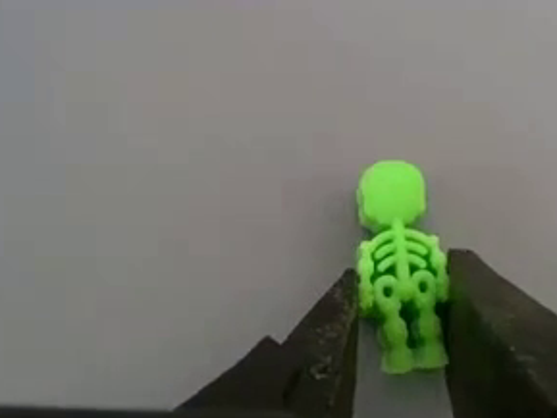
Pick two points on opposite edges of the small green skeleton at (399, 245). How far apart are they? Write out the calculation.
True size ≈ 3.2 cm
Opposite edges: (394, 163), (409, 371)
Size in the image = √((409 - 394)² + (371 - 163)²) = 209 px
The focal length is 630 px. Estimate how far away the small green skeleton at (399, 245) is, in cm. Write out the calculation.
Depth = focal length × true size / size in the image = 630 × 3.2 / 209 = 9.6 cm
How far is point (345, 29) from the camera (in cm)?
12.5
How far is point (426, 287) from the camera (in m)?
0.10
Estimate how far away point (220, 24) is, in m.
0.12
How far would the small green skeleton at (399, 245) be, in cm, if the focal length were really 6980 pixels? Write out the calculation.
Depth = focal length × true size / size in the image = 6980 × 3.2 / 209 = 106.9 cm
